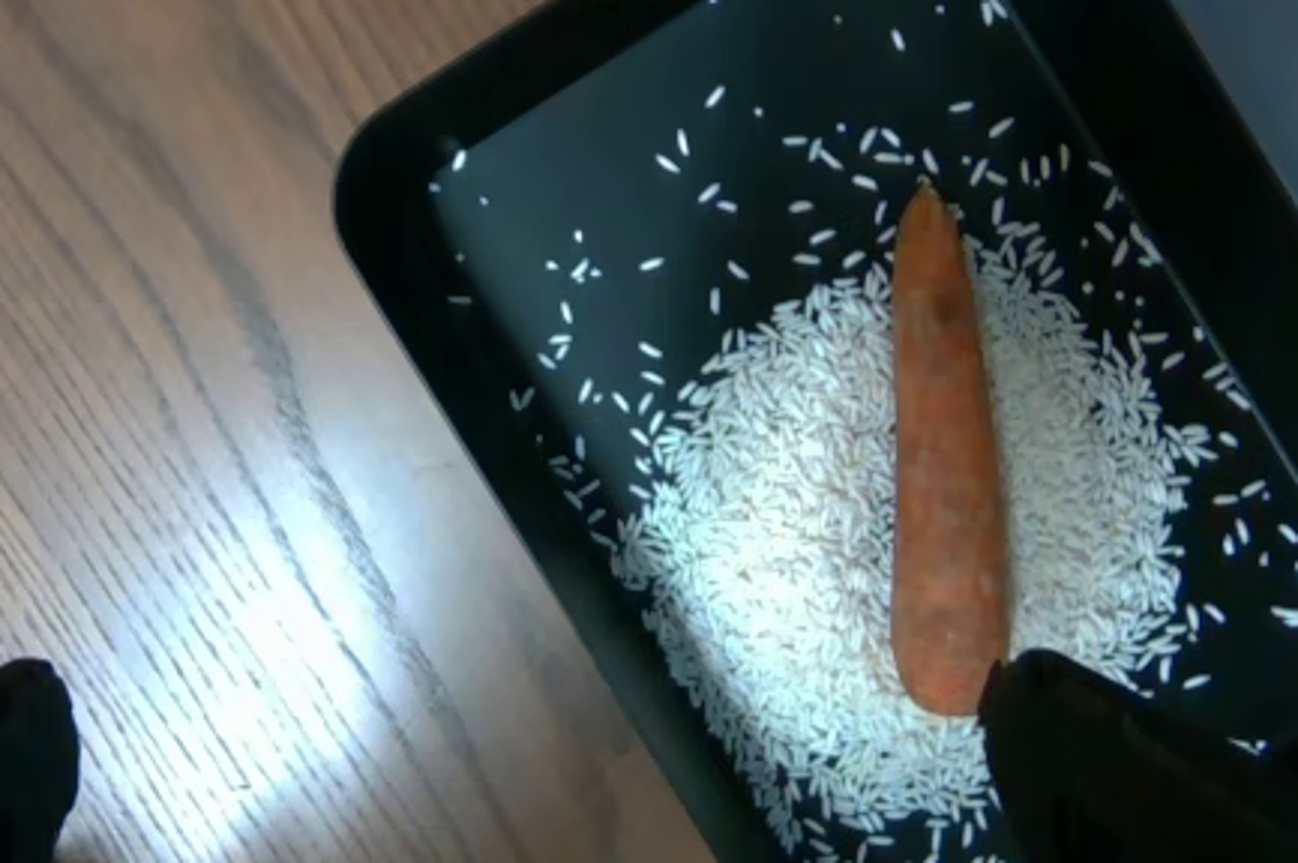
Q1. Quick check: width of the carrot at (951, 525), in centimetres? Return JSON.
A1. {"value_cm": 2.4}

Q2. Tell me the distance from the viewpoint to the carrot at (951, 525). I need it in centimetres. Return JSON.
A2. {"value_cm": 23.2}

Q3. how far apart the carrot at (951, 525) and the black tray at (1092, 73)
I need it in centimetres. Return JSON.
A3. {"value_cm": 11.8}

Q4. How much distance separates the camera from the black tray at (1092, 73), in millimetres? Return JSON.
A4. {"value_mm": 240}

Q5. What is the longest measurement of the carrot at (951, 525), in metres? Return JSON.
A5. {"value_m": 0.124}

